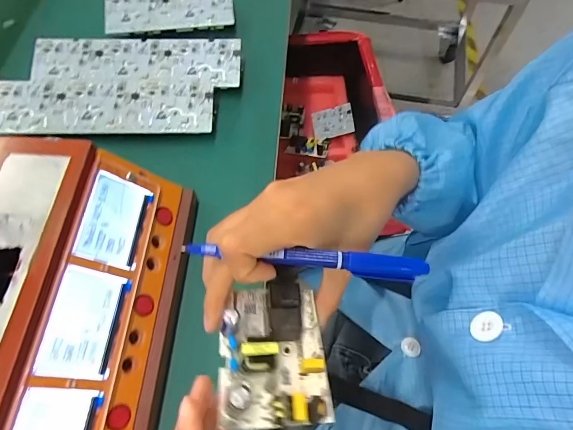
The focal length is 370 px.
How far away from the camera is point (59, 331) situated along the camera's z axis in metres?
0.25

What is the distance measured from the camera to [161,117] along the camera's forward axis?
400 mm

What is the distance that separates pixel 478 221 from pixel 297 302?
145mm

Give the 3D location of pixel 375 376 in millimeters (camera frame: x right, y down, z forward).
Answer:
(96, 176, 403)

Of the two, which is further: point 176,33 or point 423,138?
point 176,33

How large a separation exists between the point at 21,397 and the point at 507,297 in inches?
11.98

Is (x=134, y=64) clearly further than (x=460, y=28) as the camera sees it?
No

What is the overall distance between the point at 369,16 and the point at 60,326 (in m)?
1.50

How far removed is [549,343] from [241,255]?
168 millimetres

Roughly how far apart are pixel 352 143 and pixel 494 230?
0.49 m

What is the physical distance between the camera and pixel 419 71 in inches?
58.19

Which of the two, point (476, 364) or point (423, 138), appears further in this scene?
point (423, 138)

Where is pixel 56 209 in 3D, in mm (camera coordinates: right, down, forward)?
(-169, -4, 273)

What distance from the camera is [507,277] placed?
0.22m

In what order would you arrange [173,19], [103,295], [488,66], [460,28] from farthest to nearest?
[460,28], [488,66], [173,19], [103,295]

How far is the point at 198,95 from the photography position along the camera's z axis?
1.322 ft

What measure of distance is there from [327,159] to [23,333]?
0.56 meters

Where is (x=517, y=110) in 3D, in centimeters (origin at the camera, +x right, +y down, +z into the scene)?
(18.7, -8.4, 29.9)

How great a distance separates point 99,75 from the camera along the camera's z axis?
42.2 cm

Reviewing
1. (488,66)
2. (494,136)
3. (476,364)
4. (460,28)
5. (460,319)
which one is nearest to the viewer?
(476,364)

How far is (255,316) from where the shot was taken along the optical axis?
9.16 inches

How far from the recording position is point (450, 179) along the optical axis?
277 millimetres

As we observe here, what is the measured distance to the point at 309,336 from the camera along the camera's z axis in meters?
0.23
